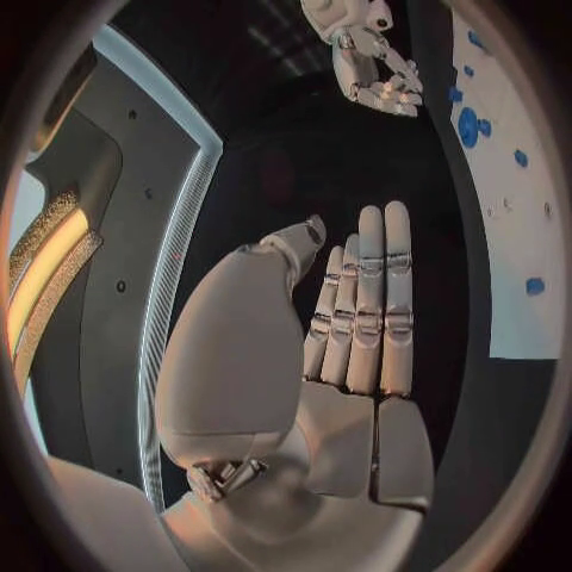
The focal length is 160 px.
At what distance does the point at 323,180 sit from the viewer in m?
0.79

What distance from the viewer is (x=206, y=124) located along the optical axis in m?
1.38

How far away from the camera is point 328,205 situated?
2.471 feet

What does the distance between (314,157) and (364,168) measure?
0.31 meters

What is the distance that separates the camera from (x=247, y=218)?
1.01m

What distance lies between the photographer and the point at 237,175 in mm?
1197

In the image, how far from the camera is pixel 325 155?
0.81 metres

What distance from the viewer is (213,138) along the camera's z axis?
1482 mm

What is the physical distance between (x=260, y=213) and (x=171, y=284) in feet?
2.95

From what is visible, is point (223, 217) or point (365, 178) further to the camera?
point (223, 217)

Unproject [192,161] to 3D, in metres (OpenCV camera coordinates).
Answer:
(-1.003, -1.028, 1.323)

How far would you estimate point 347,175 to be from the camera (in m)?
0.72

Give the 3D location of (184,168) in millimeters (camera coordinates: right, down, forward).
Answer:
(-1047, -930, 1259)

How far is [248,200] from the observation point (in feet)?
3.44

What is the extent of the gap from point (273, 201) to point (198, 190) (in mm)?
990

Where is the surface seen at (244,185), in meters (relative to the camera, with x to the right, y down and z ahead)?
(-0.334, -0.604, 1.115)

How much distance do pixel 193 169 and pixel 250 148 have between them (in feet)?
2.16

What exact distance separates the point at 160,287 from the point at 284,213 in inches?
43.46

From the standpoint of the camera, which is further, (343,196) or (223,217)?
(223,217)

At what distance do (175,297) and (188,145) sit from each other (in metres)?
1.26
